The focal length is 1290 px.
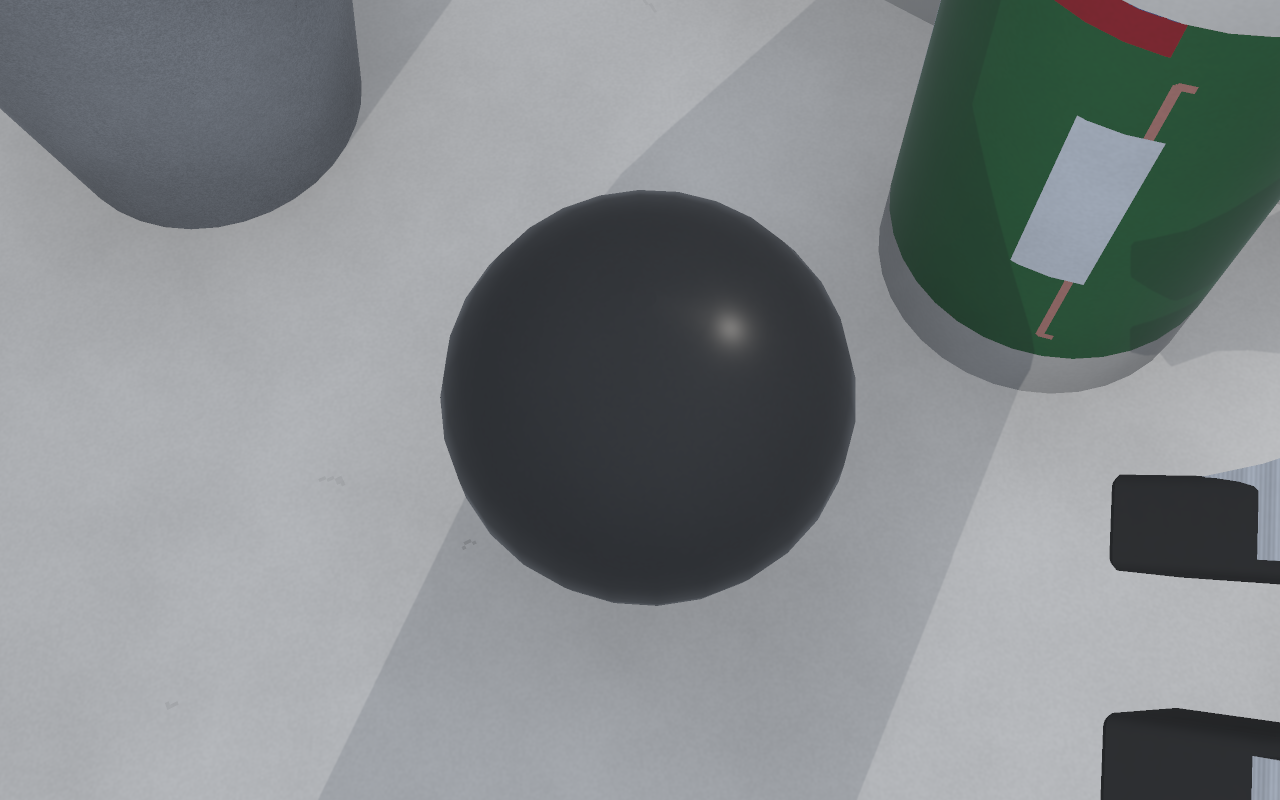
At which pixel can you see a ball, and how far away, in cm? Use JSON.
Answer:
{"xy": [648, 397], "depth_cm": 17.7}

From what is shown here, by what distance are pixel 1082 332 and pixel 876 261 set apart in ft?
0.160

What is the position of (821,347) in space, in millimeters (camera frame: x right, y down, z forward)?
(27, -8, 190)

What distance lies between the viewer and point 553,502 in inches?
7.22

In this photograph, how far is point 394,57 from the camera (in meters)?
0.282

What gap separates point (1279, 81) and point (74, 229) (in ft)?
0.730

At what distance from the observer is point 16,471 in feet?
0.799

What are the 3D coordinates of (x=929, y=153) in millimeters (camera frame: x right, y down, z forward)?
(48, -41, 214)

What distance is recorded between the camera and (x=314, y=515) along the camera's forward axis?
0.238 metres

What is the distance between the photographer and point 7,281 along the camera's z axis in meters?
0.261

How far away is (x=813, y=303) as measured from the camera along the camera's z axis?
7.59 inches

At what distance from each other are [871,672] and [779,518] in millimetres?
50

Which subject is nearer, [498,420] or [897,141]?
[498,420]

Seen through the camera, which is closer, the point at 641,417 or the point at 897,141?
the point at 641,417

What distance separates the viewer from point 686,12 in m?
0.286

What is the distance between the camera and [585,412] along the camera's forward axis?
7.00 inches

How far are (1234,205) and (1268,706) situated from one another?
0.291 feet

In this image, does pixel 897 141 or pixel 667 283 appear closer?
pixel 667 283
